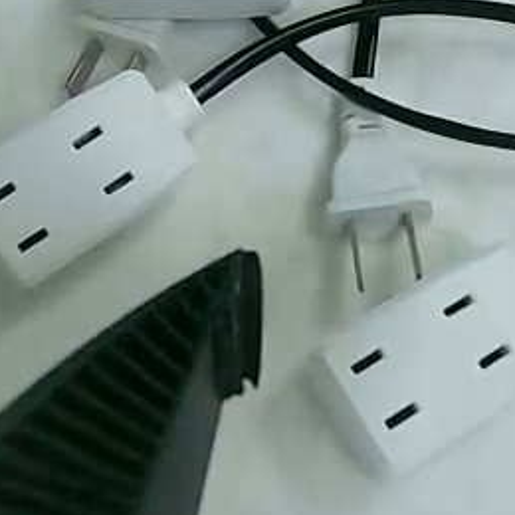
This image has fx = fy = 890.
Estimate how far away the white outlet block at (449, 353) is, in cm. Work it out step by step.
Physical size ~ 2.9 cm
Edges: (410, 290), (490, 420)
Apparent size = sqrt((490 - 410)**2 + (420 - 290)**2) = 153 px
Distance from the camera = focal length * physical size / apparent size = 890 * 2.9 / 153 = 16.9 cm
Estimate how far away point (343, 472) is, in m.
0.19
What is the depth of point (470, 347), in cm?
17.7
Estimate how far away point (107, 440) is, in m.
0.09
